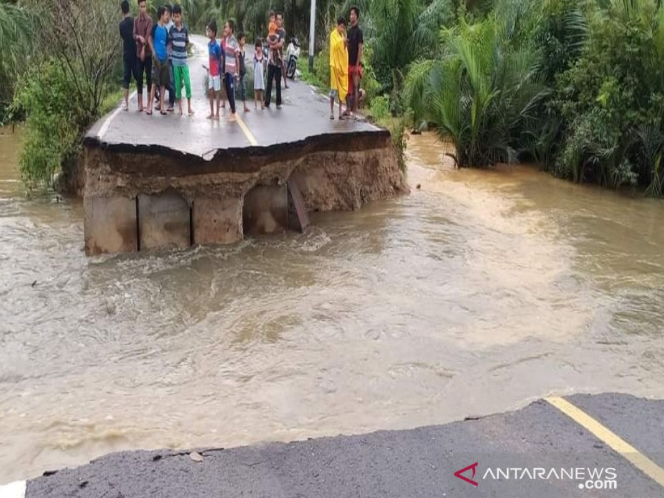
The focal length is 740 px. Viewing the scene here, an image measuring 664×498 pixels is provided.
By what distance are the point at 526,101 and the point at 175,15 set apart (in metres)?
8.07

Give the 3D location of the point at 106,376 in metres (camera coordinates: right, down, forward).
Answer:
(-1.91, 1.08, 6.24)

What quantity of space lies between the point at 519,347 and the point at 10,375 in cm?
452

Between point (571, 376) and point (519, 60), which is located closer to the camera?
point (571, 376)

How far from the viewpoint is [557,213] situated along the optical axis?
40.8 ft

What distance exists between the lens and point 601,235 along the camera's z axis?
1110 cm

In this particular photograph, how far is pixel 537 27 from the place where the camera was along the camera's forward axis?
1605 centimetres

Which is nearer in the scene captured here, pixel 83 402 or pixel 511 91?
pixel 83 402

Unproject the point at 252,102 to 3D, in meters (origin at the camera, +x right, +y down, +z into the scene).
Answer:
(-1.72, -3.19, 16.05)

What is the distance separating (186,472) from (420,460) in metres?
1.40

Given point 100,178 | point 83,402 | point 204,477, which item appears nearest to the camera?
point 204,477

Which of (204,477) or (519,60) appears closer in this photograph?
(204,477)

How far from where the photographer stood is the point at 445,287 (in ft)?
28.1

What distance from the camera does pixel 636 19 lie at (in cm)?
1323

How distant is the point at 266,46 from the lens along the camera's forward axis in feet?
48.8

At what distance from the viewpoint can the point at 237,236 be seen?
10.1 metres

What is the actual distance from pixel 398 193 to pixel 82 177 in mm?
5484

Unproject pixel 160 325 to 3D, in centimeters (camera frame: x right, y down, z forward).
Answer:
(-173, 77, 745)

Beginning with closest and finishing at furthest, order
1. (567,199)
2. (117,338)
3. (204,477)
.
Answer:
(204,477) < (117,338) < (567,199)

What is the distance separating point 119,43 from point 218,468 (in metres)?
11.4

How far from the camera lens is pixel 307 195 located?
458 inches

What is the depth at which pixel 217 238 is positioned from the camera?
10.00m

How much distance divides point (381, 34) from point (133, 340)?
1762 cm
